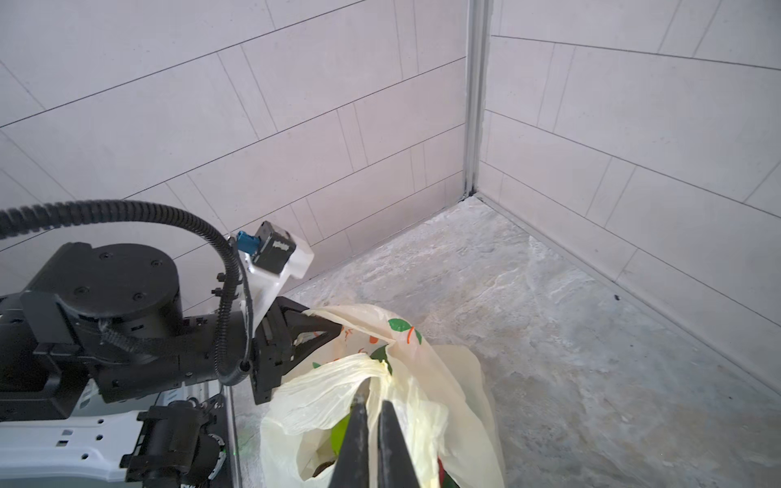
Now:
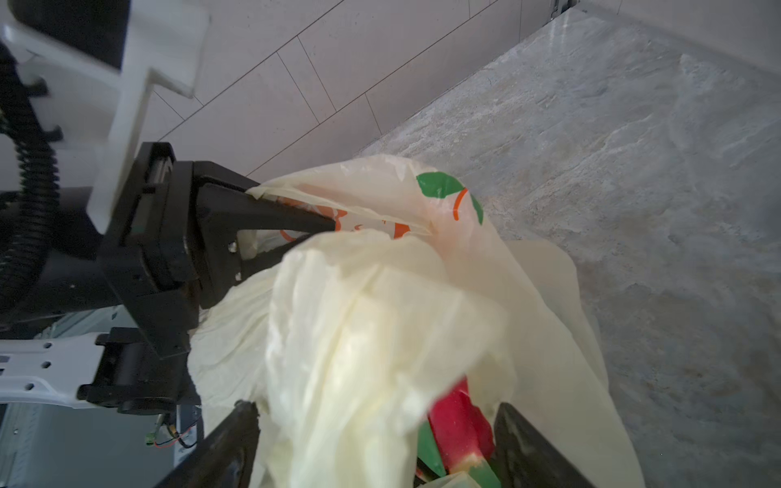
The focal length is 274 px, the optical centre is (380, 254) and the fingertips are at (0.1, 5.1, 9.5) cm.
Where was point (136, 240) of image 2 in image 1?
[271, 341]
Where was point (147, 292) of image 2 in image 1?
[271, 366]
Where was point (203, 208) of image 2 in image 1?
[289, 324]
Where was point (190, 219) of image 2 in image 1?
[288, 330]
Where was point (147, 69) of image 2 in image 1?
[288, 275]
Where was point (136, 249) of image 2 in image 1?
[273, 346]
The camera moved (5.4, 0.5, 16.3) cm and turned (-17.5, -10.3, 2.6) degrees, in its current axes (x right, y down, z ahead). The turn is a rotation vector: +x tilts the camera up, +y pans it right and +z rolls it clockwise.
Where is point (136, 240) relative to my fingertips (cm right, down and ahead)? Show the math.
Same point in image 1: (271, 341)
Lens distortion: small
Without the rotation = (271, 341) rotated by (17.5, 10.3, -2.6) degrees = (331, 256)
Shift in x = 331 - 136 = 195 px
Pixels from centre = 331 - 380 = -49 px
Depth = (focal length · move right - pixels from centre · move ahead) / shift = (274 · 5.4 - (-49) · 16.3) / 195 = (1479.6 - (-798.7)) / 195 = 2278.3 / 195 = 11.7 cm
Right of the camera = (x - centre x) · depth / focal length = (136 - 380) · 11.7 / 274 = -10.4 cm
Down from the camera = (y - centre y) · depth / focal length = (240 - 254) · 11.7 / 274 = -0.6 cm
From the fingertips = (right, down, depth) - fingertips = (-10.4, -0.6, 11.7) - (0.1, 5.1, 9.5) = (-10.5, -5.7, 2.2) cm
Would closing now pinch that exact spot? no
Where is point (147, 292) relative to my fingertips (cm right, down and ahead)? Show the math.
Same point in image 1: (271, 366)
Lens distortion: small
Without the rotation = (271, 366) rotated by (17.5, 10.3, -2.6) degrees = (333, 277)
Shift in x = 333 - 147 = 186 px
Pixels from centre = 333 - 380 = -47 px
Depth = (focal length · move right - pixels from centre · move ahead) / shift = (274 · 5.4 - (-47) · 16.3) / 186 = (1479.6 - (-766.1)) / 186 = 2245.7 / 186 = 12.1 cm
Right of the camera ≈ -10.3 cm
Down from the camera ≈ 1.5 cm
From the fingertips = (right, down, depth) - fingertips = (-10.3, 1.5, 12.1) - (0.1, 5.1, 9.5) = (-10.4, -3.6, 2.6) cm
Would closing now pinch that exact spot? no
